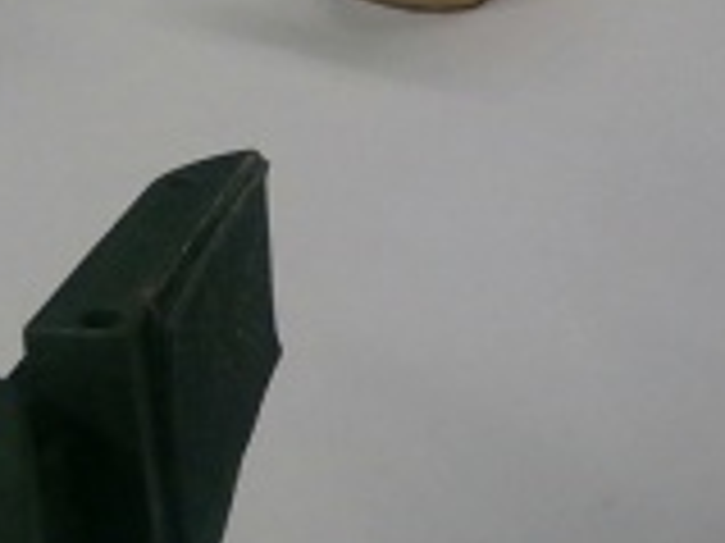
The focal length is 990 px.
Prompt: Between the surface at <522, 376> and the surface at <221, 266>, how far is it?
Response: Looks like 12.9 cm.

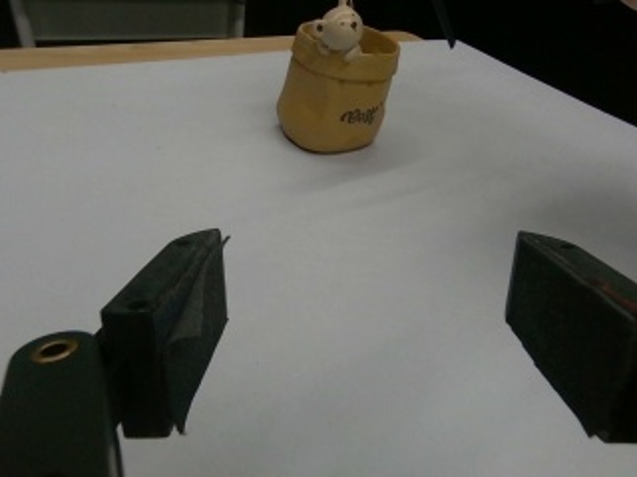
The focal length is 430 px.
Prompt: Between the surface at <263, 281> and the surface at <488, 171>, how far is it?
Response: Looks like 23.7 cm.

